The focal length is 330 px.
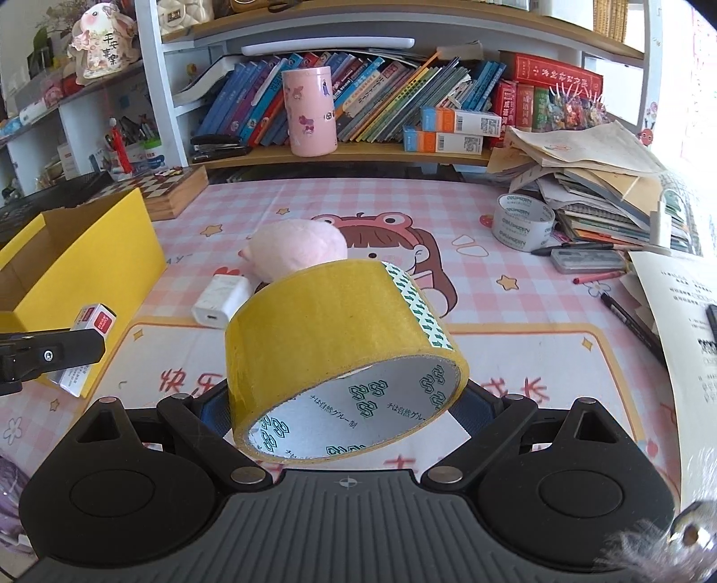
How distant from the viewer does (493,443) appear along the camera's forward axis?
65 mm

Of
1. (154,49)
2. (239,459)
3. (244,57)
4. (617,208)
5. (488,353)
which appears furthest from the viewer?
(244,57)

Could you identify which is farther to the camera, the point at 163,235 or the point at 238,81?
the point at 238,81

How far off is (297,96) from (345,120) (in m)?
0.135

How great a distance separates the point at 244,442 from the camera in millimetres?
98

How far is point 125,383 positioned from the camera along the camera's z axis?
259 millimetres

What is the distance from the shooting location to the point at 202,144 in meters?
0.604

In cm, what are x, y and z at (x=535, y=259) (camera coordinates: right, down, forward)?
(23.4, -4.7, 36.4)

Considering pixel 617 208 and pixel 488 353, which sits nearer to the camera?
pixel 488 353

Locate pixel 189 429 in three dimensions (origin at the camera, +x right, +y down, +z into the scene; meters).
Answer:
(-0.038, 0.032, 0.071)

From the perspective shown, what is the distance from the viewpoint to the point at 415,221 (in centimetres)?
43.9

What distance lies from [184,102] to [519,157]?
63.6 cm

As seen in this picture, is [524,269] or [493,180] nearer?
[524,269]

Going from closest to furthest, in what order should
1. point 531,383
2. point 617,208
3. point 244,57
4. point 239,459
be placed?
point 239,459 < point 531,383 < point 617,208 < point 244,57

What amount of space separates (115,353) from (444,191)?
515 millimetres

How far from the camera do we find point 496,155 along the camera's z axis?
521 mm

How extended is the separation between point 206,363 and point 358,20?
630mm

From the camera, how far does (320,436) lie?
5.05 inches

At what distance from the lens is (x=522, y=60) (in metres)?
0.453

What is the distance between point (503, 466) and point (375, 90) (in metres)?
0.644

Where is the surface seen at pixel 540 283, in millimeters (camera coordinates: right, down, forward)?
(218, -16, 330)

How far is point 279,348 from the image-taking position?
89 mm

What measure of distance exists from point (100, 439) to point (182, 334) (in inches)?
10.12
